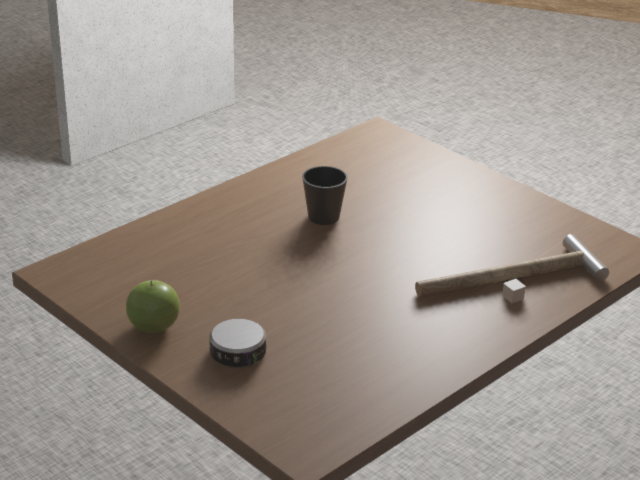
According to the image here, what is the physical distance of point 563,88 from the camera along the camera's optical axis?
4.345m

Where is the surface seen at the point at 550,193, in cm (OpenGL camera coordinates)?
(66.7, 13.5, -373.1)

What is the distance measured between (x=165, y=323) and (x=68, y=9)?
6.082ft

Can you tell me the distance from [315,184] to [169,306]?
45.0 cm

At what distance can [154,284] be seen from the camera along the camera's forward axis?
1963 mm

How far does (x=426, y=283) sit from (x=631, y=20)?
3.090 m

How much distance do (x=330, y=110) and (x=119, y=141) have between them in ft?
2.306

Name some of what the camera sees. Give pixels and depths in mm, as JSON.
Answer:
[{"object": "cube", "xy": [513, 291], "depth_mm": 2061}, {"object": "can", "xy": [237, 343], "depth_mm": 1908}]

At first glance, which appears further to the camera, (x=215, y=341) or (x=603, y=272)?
(x=603, y=272)

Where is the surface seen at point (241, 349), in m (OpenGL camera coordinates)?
(-0.115, -0.161, -1.897)

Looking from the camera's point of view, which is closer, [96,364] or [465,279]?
[465,279]

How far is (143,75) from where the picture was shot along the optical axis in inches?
152.20

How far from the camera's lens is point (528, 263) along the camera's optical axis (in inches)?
83.81

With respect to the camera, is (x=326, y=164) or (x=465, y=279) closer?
(x=465, y=279)

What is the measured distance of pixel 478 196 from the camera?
2.367 meters

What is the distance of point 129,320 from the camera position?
6.467 ft

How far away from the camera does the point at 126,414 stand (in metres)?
2.849

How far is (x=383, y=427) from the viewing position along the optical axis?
71.09 inches
